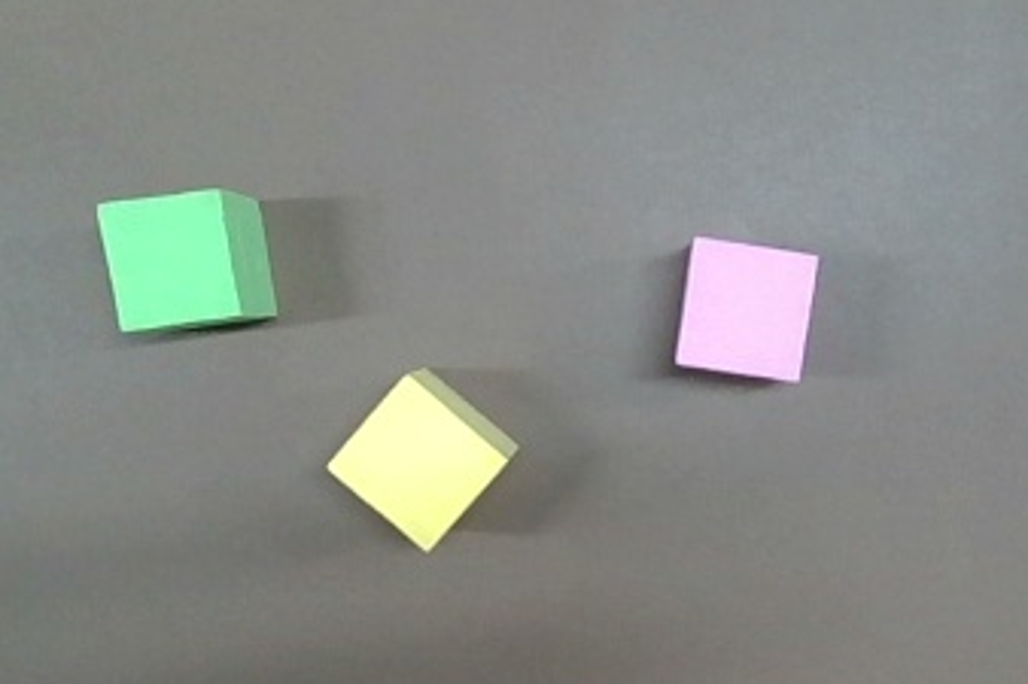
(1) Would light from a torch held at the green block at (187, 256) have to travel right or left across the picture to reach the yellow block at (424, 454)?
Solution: right
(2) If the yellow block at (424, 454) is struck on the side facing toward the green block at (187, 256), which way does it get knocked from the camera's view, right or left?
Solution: right
